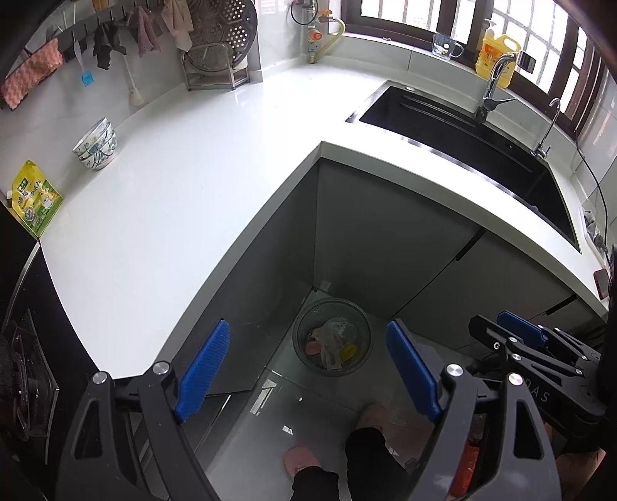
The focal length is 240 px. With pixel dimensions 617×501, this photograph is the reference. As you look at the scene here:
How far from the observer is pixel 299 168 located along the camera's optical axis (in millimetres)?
352

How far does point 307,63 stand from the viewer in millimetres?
691

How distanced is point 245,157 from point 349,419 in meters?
0.980

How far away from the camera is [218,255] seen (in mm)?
263

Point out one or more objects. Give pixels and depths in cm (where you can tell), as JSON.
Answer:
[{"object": "grey mesh waste bin", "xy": [297, 348]}, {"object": "yellow-green packet", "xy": [37, 204]}, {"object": "L-shaped white countertop", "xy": [173, 200], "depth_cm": 30.9}, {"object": "black sink", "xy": [462, 146], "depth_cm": 61.0}]

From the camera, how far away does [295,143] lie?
375mm

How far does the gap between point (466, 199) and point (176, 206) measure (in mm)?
455

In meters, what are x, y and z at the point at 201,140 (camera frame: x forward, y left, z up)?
(0.395, 0.214, 0.236)

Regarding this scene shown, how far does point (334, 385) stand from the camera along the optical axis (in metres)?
0.873

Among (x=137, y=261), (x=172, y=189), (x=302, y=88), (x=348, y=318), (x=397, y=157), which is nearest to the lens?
(x=137, y=261)

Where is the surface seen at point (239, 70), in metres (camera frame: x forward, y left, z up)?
(0.508, 0.202, 0.550)

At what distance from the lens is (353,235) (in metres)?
0.592

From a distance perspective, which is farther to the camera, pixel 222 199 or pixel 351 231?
pixel 351 231

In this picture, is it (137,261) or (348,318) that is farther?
(348,318)

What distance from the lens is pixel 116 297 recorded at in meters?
0.230

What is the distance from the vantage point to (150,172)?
352 millimetres

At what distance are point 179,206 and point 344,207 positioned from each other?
345mm

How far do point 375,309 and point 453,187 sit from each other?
0.677 meters
